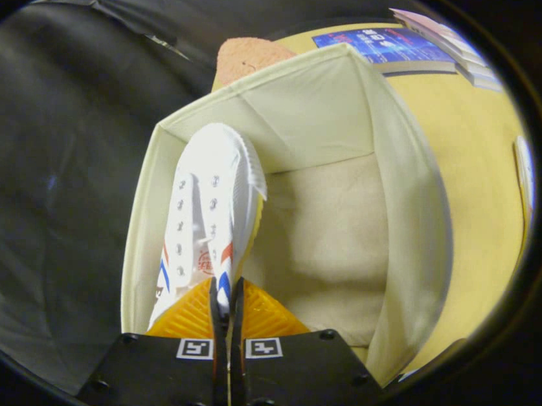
Quick one: depth of the surface at (x=121, y=216)?
Approx. 35.0 cm.
Quick one: depth of the surface at (x=205, y=105)?
Approx. 15.0 cm.
Quick one: depth of the surface at (x=314, y=142)?
Approx. 21.4 cm.
Quick one: depth of the surface at (x=293, y=59)?
Approx. 10.9 cm.
Quick one: depth of the surface at (x=156, y=85)?
Approx. 41.6 cm.
